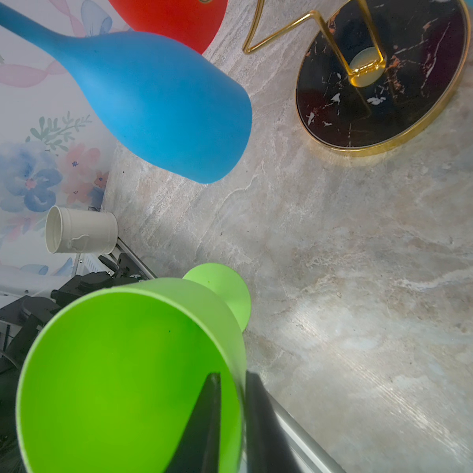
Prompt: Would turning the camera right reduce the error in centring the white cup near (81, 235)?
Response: no

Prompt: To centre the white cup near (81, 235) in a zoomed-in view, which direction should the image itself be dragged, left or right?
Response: right

